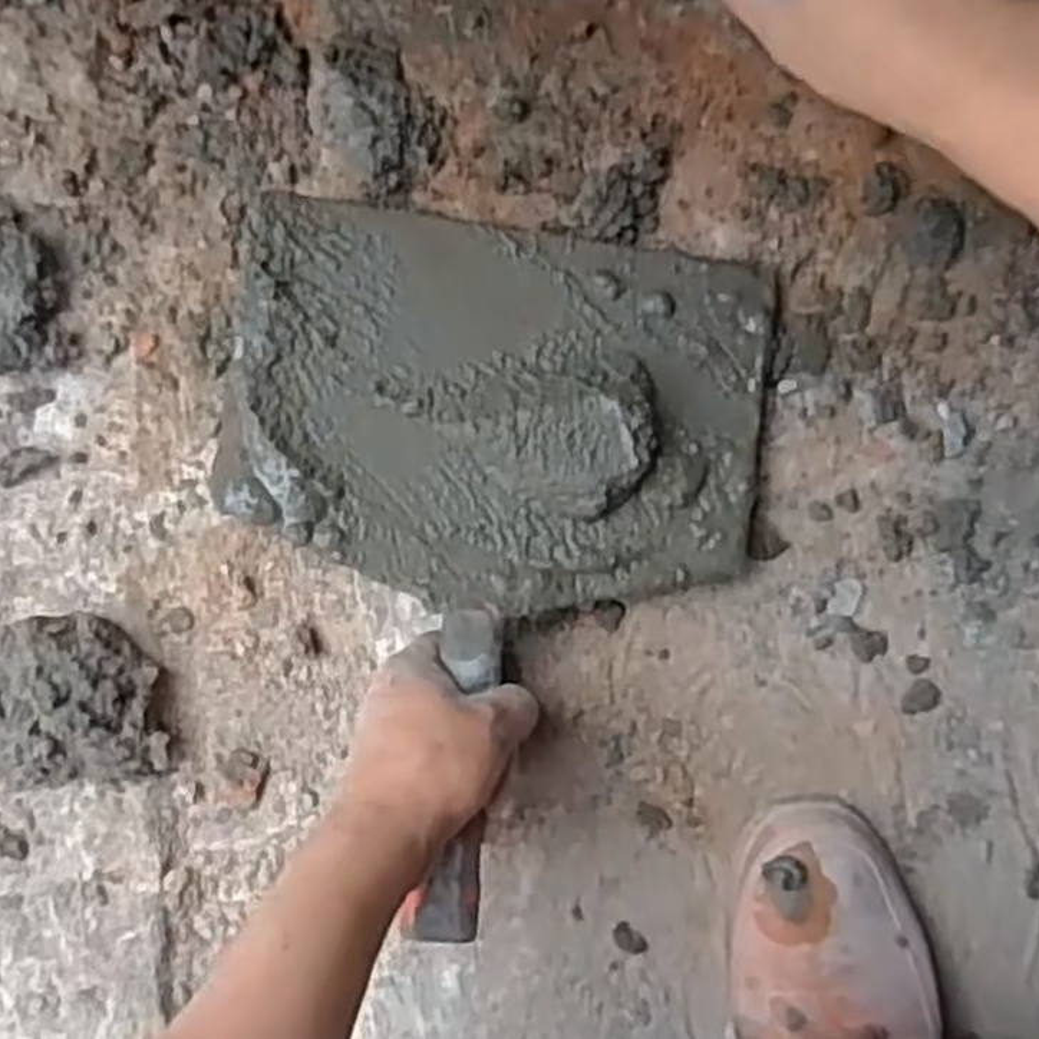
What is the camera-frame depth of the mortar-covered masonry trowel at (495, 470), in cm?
52.1
